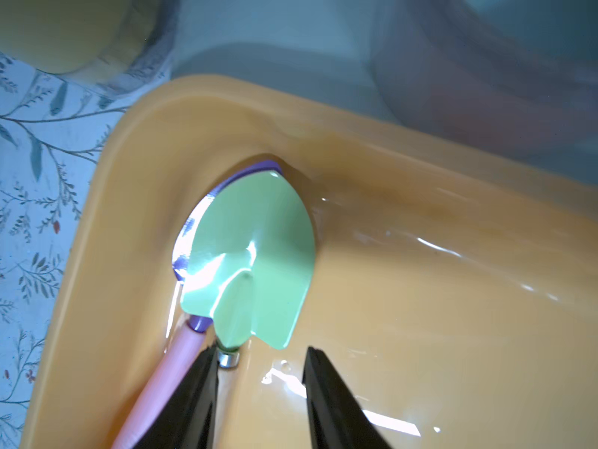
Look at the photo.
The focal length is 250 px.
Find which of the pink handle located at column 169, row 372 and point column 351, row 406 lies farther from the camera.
the pink handle located at column 169, row 372
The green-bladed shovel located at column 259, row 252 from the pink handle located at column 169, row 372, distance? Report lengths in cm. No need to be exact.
9 centimetres
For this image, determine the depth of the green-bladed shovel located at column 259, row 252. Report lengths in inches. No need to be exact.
6 inches
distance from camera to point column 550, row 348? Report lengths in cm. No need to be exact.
14 centimetres
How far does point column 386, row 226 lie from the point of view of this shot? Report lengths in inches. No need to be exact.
6 inches
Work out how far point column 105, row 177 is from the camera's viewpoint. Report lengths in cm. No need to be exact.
10 centimetres
